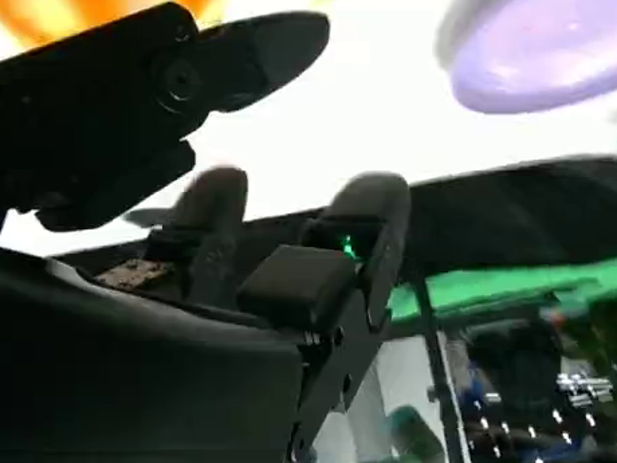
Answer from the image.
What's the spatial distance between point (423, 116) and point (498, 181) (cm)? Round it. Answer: Roughly 53 cm in a straight line.
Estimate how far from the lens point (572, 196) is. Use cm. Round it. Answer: Looks like 92 cm.
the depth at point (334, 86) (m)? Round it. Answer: I'd estimate 0.37 m.
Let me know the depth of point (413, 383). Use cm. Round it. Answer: Maybe 172 cm.
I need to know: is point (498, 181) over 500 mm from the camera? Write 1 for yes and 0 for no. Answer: 1
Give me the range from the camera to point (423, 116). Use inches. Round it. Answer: Roughly 17 in from the viewpoint.
